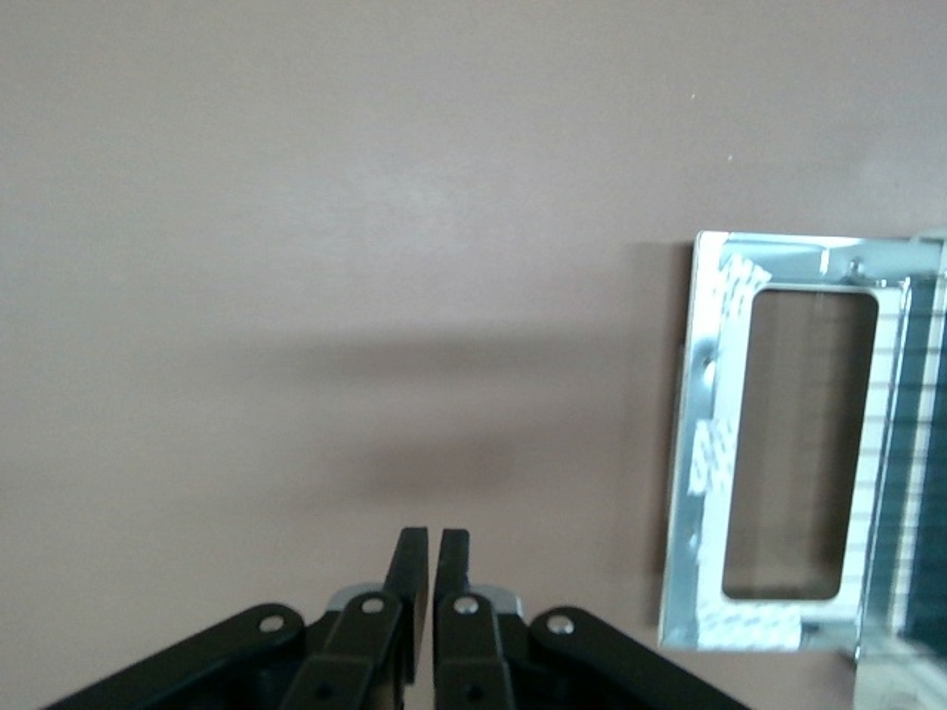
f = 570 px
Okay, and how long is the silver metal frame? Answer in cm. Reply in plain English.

The object referred to as the silver metal frame is roughly 28.8 cm long.

